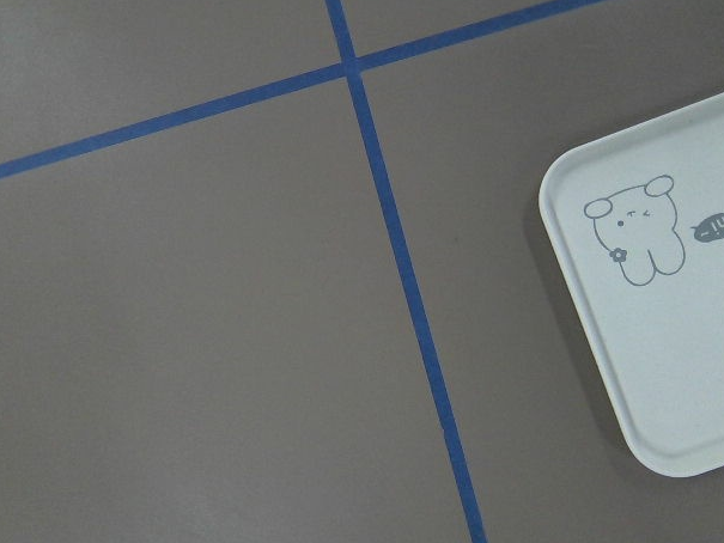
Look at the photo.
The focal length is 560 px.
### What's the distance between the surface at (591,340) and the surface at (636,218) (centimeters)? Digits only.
8.5

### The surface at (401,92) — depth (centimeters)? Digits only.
37.5

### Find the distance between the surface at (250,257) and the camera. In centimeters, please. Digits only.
38.0

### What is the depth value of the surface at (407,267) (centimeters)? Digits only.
37.4

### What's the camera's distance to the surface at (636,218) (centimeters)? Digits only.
36.4

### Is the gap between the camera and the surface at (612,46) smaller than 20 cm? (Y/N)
N

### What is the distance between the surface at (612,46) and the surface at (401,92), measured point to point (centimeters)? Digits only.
14.1

